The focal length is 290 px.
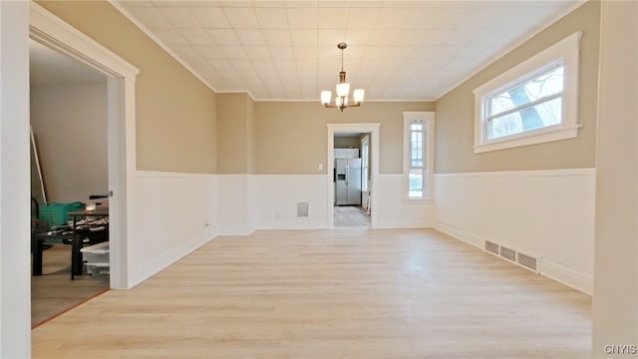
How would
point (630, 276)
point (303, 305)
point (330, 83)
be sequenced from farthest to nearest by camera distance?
point (330, 83)
point (303, 305)
point (630, 276)

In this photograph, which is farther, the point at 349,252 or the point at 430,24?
the point at 349,252

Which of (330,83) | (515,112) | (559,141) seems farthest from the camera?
(330,83)

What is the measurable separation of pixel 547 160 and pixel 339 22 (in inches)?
102

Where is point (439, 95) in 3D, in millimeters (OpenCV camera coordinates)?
(2324, -1630, 5543)

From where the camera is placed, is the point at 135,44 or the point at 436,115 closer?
the point at 135,44

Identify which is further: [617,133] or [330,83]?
[330,83]

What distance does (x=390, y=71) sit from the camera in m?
4.27

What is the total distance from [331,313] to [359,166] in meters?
8.26

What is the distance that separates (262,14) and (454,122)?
3809 millimetres

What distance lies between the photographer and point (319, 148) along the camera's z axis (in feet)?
19.3

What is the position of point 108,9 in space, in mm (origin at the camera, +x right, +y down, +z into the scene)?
(-1841, -1484, 2502)

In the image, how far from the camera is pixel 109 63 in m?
2.47

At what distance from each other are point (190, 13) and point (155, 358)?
2.84 metres

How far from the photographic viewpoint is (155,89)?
3199mm

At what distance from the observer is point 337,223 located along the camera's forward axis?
6496mm

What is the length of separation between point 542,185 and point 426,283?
165cm

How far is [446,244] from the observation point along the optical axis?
174 inches

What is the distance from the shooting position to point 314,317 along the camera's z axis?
216cm

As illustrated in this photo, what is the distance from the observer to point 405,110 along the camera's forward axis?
588cm

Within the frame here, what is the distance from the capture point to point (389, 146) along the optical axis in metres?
5.90

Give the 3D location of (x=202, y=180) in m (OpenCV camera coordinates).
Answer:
(-1.87, 0.02, 4.60)

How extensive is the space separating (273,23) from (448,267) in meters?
3.29
